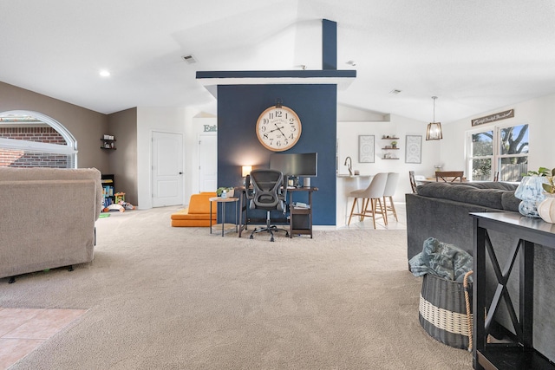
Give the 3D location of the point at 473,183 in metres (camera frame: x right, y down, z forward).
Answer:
(1.81, -0.02, 2.63)

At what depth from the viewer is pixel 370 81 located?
19.2 feet

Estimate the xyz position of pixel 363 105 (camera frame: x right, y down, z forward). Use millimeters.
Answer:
(2403, -2222, 7949)

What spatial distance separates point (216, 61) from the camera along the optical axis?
5.07 m

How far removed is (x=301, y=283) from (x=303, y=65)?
185 inches

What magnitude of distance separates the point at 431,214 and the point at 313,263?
46.2 inches

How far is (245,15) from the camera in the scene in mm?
3717

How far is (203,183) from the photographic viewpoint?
26.3 ft

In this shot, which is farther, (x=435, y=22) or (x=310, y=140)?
(x=310, y=140)

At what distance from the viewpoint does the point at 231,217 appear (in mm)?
4684

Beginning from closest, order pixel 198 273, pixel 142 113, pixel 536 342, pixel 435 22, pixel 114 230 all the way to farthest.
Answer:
pixel 536 342 < pixel 198 273 < pixel 435 22 < pixel 114 230 < pixel 142 113

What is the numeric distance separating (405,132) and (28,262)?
8.40m

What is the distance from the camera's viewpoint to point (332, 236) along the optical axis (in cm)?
409

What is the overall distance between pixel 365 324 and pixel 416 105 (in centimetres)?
652

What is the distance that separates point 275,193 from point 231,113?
1696mm

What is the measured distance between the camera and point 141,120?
23.0 ft

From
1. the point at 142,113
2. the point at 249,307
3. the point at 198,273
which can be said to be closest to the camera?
the point at 249,307

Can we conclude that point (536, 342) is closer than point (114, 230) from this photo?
Yes

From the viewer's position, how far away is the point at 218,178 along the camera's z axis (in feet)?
15.4

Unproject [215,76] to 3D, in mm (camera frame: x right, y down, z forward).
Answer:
(-932, -1629, 4289)

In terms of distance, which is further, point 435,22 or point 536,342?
point 435,22

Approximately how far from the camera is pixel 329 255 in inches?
123

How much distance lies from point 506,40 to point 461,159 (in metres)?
4.21
